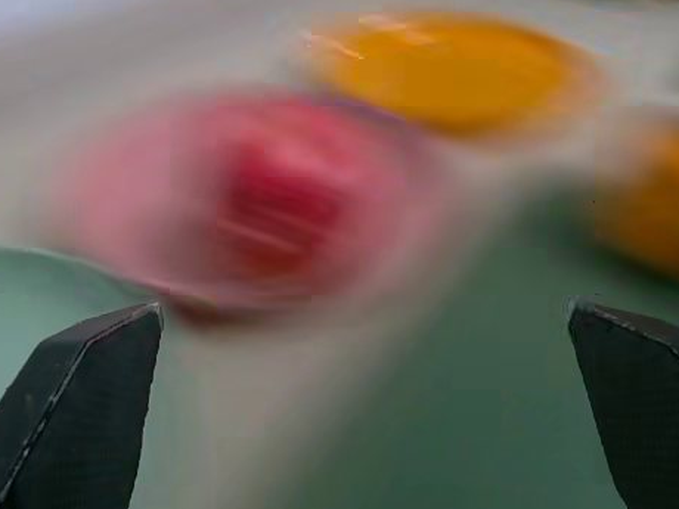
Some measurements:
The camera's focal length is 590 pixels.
[request] How far would I have to move to get from pixel column 635, row 494 to pixel column 27, row 452 in a straight line, in millimetres?
[reply] Roughly 79 millimeters in a straight line.
[request] Please tell me the depth of pixel column 61, row 255 as seen from the camera. [millimetres]
[reply] Roughly 241 millimeters from the viewpoint.
[request] I want to know how far pixel column 388, row 182 is from the camera. [millimetres]
[reply] About 318 millimeters.
[request] how far is it pixel column 262, row 278 to pixel column 107, row 264
[millimetres]
[reply] The distance is about 68 millimeters.
[request] What depth does the camera see pixel column 27, row 452 at, in millimetres?
[reply] Approximately 57 millimeters.
